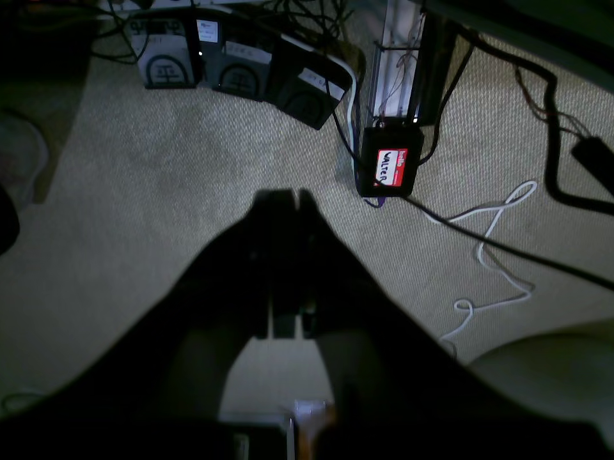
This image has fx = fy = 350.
The surface at (x=368, y=252) vs the surface at (x=573, y=86): is the first one nearer the camera? nope
Would the surface at (x=385, y=53) be more than 90 centimetres from the camera in this shot? nope
Do you think the surface at (x=435, y=160) or the surface at (x=455, y=234) is closer to the camera? the surface at (x=435, y=160)
Depth to the surface at (x=497, y=138), please. 70.4 centimetres
Checking: how far is the surface at (x=306, y=126) from my camera right now? 65.5 centimetres
